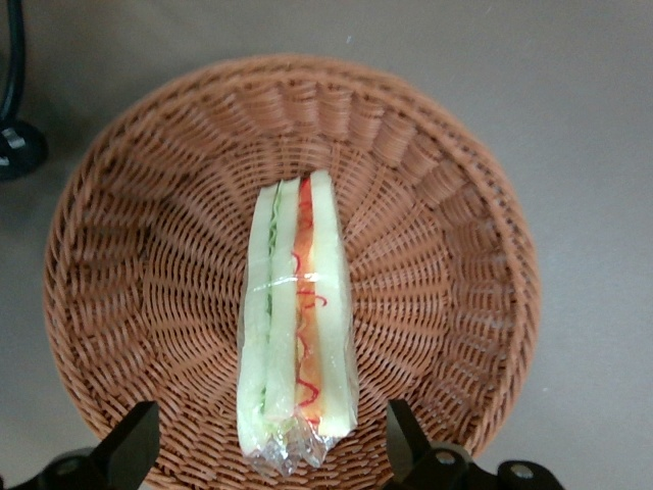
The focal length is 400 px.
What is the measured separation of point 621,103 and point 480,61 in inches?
3.43

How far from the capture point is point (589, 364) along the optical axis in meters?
0.25

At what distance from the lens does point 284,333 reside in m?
0.20

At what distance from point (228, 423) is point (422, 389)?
0.430ft

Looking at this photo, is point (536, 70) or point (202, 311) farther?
point (202, 311)

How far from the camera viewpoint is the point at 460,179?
213mm

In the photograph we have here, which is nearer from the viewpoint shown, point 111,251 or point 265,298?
point 265,298

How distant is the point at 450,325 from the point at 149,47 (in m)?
0.25

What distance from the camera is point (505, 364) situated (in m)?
0.23

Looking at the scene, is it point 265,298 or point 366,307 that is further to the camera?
point 366,307

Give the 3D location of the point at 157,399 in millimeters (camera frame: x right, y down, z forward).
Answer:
(-110, 96, 253)

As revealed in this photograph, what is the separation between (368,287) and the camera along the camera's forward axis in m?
0.25

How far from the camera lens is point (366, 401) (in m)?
0.26

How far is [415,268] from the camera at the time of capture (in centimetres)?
24.9

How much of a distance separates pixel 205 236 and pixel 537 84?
0.22 meters

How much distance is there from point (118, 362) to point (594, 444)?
1.030ft

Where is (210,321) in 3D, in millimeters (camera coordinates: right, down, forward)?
(-79, 47, 264)

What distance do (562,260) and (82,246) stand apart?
287 mm

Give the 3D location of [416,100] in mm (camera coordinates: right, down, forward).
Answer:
(44, -75, 197)

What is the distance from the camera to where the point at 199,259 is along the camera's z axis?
0.26 metres

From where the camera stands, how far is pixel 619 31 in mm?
225
